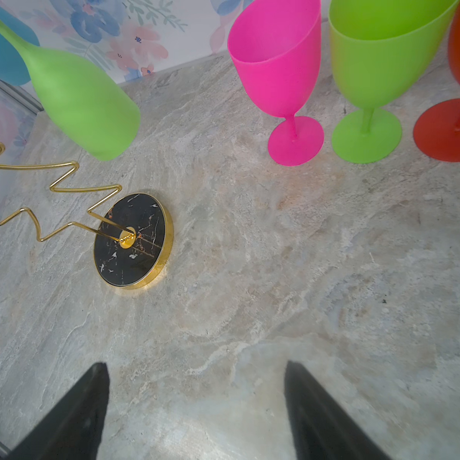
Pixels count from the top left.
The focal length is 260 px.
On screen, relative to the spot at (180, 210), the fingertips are lower.
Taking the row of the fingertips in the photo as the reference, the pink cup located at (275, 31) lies above it.
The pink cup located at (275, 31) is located 12.1in from the end effector's fingertips.
